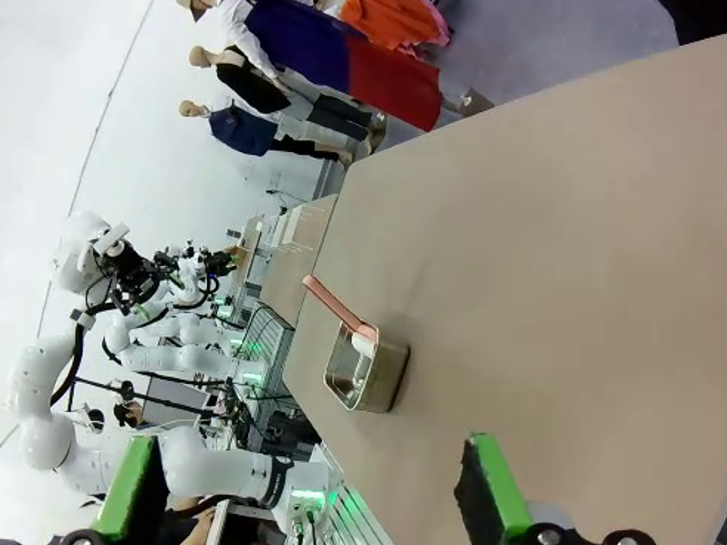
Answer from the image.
What's the additional depth of the spot at x=14, y=328 compared with the spot at x=707, y=76? -> around 3.74 metres
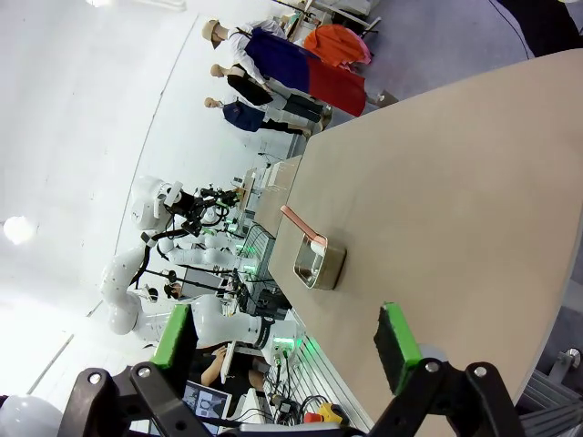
What's the additional depth of the spot at x=79, y=180 compared with the spot at x=539, y=169? -> around 3.83 metres
